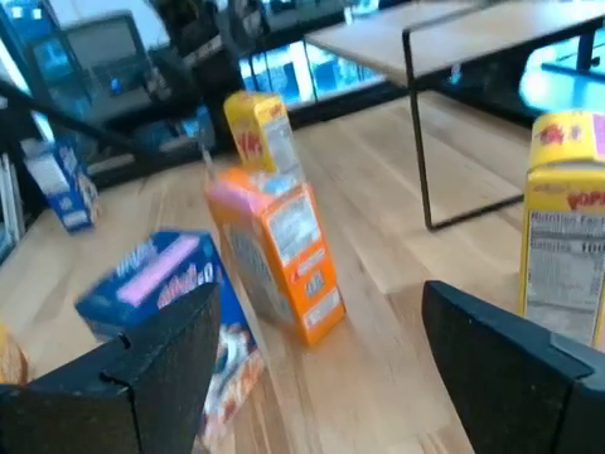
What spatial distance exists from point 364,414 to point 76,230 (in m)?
0.515

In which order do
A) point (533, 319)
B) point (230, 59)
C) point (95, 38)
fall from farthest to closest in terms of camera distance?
point (95, 38) > point (230, 59) > point (533, 319)

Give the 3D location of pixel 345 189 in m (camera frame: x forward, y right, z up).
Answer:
(0.506, 0.053, 0.046)

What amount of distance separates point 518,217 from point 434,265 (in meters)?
0.098

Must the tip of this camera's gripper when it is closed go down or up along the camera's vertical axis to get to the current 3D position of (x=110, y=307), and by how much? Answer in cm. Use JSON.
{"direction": "down", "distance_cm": 2.0}

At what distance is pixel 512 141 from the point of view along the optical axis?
509 millimetres

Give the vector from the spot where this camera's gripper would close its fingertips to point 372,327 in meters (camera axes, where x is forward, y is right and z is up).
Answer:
(0.202, 0.046, -0.057)

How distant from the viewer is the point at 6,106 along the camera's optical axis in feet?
2.074

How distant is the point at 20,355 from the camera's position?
357mm

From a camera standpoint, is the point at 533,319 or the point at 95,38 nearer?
the point at 533,319

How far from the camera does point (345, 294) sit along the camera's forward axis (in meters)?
0.349

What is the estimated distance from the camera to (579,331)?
0.247m

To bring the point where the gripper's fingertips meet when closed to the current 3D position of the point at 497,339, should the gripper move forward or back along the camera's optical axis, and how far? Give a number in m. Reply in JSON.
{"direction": "back", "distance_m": 0.035}

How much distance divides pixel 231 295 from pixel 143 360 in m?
0.198

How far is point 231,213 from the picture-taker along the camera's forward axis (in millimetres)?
272

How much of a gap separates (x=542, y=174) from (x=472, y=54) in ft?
0.538

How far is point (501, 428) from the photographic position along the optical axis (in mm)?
74

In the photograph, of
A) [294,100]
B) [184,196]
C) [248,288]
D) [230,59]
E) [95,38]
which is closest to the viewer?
[248,288]

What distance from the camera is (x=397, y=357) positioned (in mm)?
283

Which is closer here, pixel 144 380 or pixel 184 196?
pixel 144 380

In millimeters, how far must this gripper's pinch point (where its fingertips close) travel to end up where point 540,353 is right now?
53

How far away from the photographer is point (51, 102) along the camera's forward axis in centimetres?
65.6

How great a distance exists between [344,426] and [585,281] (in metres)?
0.159

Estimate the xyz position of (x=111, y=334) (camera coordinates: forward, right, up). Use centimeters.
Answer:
(19.5, -9.3, -5.3)

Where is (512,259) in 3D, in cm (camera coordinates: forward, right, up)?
(33.8, 17.1, -2.6)

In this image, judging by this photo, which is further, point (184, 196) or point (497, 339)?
point (184, 196)
